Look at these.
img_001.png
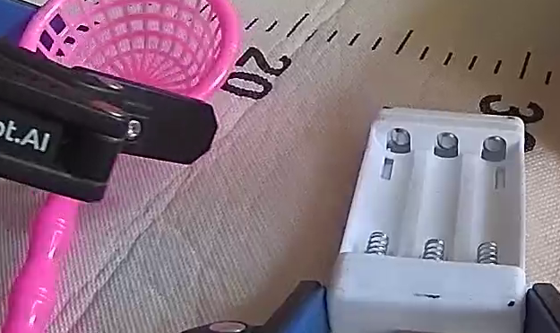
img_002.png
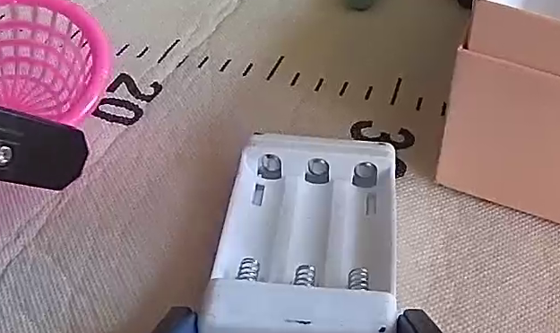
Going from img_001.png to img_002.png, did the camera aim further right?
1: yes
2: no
1
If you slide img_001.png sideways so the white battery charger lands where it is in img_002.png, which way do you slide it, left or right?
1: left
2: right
1
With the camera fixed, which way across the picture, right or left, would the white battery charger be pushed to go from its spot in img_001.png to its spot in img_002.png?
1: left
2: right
1
